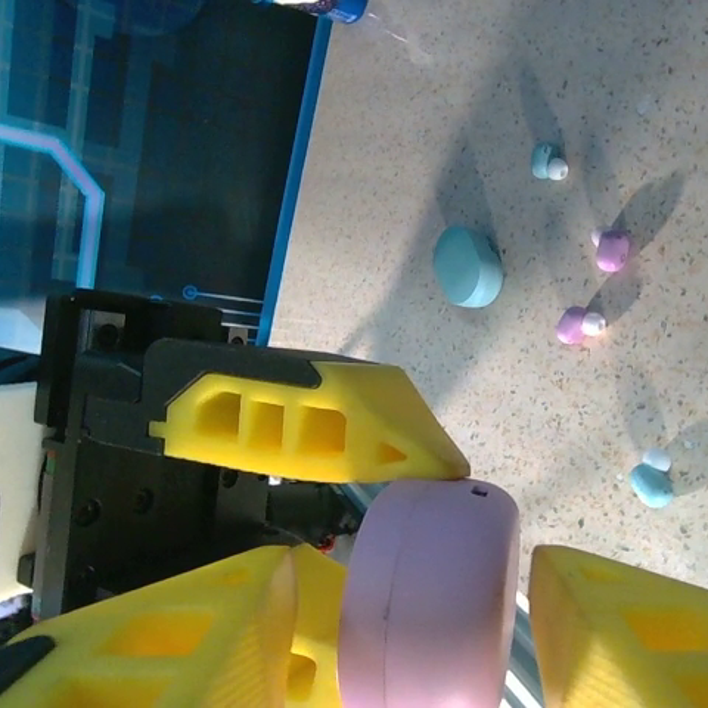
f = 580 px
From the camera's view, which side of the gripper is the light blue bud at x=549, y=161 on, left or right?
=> Right.
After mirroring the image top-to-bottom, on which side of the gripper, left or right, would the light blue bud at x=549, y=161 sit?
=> Right.
